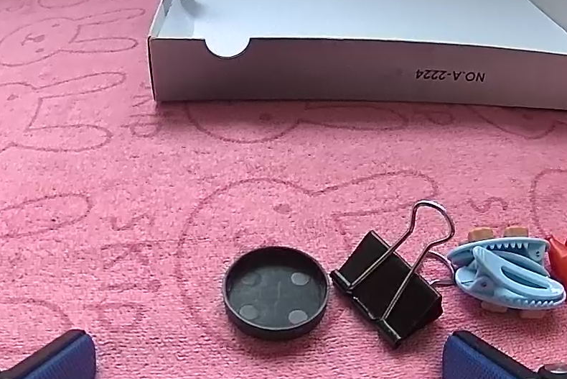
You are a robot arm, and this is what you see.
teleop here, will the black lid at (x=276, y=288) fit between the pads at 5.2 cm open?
Yes
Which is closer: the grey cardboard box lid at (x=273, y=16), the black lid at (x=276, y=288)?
The black lid
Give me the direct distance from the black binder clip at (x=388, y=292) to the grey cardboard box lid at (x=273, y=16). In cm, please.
Roughly 24.8 cm
